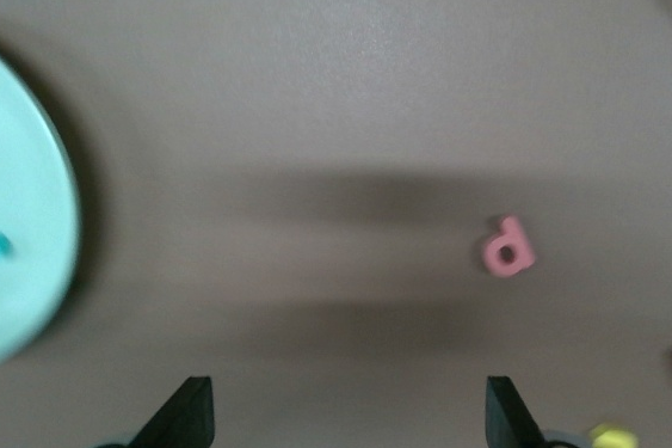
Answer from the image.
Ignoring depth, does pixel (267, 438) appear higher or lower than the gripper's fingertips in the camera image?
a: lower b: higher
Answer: a: lower
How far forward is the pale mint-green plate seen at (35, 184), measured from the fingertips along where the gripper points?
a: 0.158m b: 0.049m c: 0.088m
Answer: c: 0.088m
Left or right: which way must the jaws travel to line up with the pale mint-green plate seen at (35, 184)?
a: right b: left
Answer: b: left
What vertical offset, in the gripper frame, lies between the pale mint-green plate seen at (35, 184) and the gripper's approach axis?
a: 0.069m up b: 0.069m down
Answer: a: 0.069m up
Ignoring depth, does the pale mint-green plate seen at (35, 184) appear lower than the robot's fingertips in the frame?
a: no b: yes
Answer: a: no
